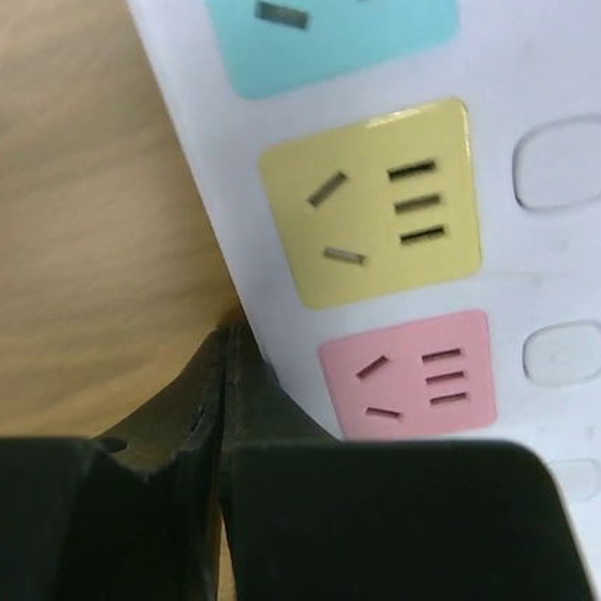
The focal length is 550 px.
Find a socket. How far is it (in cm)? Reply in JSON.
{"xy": [372, 199], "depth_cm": 10.2}
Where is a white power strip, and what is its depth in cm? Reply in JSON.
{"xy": [424, 121], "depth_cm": 9.4}
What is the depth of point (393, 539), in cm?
3.0
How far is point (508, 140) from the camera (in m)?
0.095
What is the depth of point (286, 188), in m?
0.102
